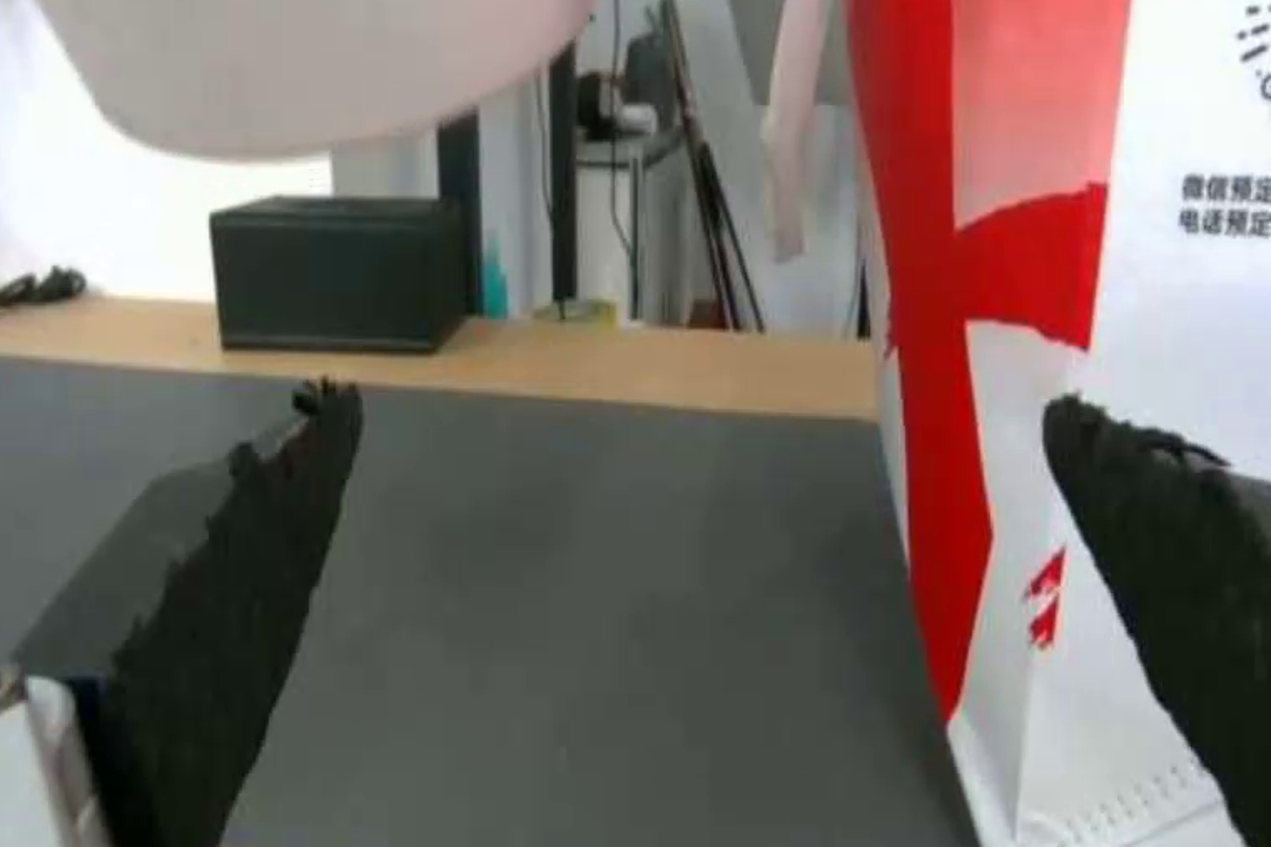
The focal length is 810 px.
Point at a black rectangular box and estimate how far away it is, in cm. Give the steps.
Pixel: (338, 273)
Edges: (215, 271), (467, 276)
Apparent size = √((467 − 215)² + (276 − 271)²) = 252 px
Actual size ≈ 22.8 cm
Distance from the camera = focal length × actual size / apparent size = 810 × 22.8 / 252 = 73.3 cm
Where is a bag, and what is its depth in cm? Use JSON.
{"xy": [1139, 30], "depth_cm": 19.5}
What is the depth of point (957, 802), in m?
0.305
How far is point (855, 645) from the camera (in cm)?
38.6
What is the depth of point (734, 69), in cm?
291.0
